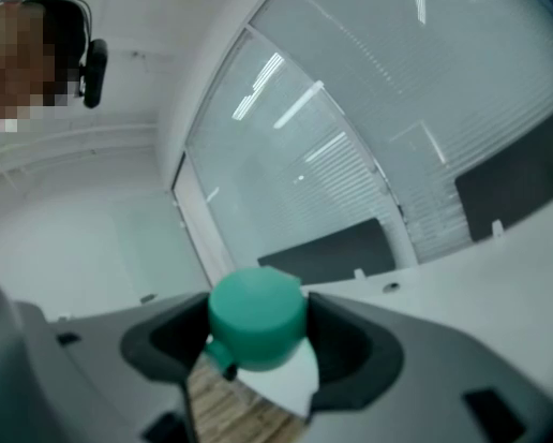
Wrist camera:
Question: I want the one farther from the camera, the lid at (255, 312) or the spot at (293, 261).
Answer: I'd go with the spot at (293, 261).

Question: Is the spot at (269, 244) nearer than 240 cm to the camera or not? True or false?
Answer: True

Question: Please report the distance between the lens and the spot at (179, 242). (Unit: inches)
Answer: 80 in.

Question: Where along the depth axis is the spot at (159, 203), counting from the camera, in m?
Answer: It's 2.03 m away.

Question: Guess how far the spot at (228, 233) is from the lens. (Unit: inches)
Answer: Close to 53 in.

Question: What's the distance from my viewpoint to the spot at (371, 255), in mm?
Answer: It's 647 mm away.

